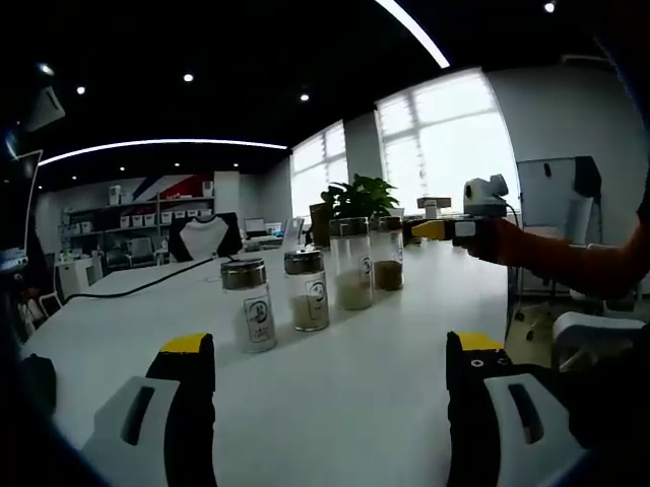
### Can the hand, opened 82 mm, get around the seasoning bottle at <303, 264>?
Yes

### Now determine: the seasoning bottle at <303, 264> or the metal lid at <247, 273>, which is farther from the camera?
seasoning bottle

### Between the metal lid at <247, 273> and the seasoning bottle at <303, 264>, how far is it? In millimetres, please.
63

